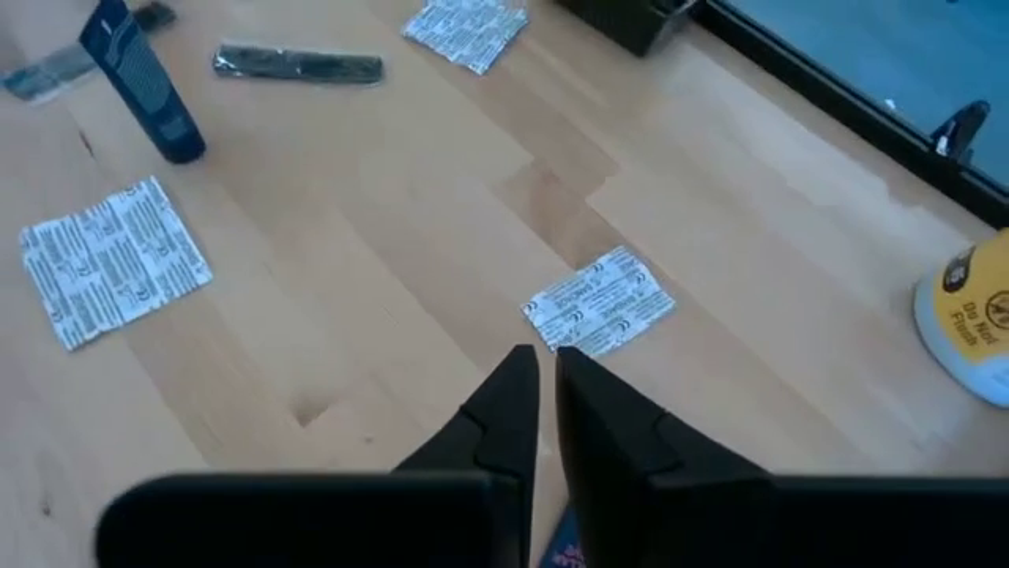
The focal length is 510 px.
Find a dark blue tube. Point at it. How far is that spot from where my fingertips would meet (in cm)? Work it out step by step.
Where the fingertips would meet: at (551, 369), depth ~ 10.9 cm
Dark blue tube: at (114, 40), depth ~ 27.3 cm
Ahead = object depth - fingertip depth = 27.3 - 10.9 = 16.4 cm
Right of the fingertips ~ -21.8 cm
Down from the fingertips ~ -14.8 cm
Total distance = sqrt(ahead**2 + right**2 + down**2) = sqrt(16.4**2 + (-21.8)**2 + (-14.8)**2) = 31.0 cm
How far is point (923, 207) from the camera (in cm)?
40.0
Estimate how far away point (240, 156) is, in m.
0.355
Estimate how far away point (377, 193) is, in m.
0.353
